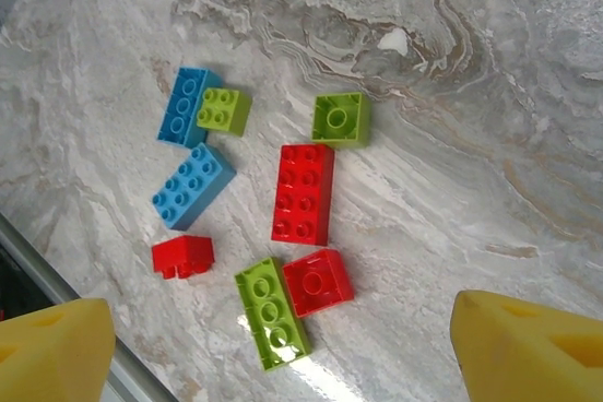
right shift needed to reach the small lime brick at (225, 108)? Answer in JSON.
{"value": false}
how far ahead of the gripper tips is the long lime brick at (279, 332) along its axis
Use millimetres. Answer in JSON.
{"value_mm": 126}
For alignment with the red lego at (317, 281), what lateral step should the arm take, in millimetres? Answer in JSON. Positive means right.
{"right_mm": 24}
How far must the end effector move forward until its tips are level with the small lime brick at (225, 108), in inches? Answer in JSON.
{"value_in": 9.3}
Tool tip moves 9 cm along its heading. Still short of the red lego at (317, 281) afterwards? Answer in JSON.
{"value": true}
